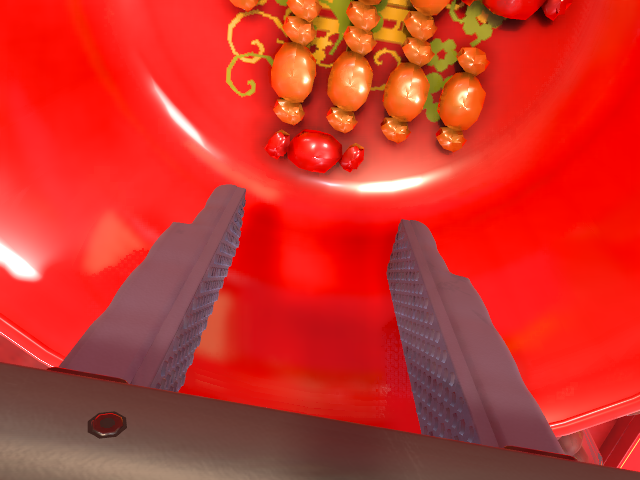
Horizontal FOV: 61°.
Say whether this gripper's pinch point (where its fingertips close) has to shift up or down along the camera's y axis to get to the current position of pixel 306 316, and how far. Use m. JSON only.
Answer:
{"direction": "down", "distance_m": 0.038}

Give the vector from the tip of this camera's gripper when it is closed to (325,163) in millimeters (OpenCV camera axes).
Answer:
(3, -35, 62)

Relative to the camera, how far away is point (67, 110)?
223 millimetres

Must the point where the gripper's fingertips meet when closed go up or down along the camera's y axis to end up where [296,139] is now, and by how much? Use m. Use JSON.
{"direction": "up", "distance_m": 0.047}

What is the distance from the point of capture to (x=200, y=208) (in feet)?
0.864

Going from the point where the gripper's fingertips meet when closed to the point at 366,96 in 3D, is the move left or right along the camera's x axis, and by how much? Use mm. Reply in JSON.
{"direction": "right", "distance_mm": 23}

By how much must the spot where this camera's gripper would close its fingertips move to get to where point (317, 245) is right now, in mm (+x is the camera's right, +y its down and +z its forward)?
(-1, 6, 70)

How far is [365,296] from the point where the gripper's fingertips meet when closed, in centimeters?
6.2

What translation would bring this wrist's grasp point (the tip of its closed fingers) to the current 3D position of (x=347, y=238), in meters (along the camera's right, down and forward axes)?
(0.015, 0.002, 0.076)

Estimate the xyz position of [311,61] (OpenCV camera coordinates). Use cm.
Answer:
(-0.4, -8.2, 24.8)

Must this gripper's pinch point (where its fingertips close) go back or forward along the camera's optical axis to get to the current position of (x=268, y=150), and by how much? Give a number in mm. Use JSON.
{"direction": "forward", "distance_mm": 64}

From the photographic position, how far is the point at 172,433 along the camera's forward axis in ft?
0.229

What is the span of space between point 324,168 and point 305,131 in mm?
21

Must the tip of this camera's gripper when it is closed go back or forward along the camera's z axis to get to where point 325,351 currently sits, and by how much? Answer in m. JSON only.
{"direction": "forward", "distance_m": 0.027}

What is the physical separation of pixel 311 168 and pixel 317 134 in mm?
17

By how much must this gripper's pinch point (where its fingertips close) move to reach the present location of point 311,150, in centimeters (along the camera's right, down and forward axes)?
(-0.4, -4.1, 5.7)

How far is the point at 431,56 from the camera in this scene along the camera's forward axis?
0.248m

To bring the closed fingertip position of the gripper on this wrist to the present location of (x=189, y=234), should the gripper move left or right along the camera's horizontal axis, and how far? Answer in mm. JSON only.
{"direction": "left", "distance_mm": 36}

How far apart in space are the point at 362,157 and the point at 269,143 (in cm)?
4.7

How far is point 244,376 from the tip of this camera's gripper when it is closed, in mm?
67
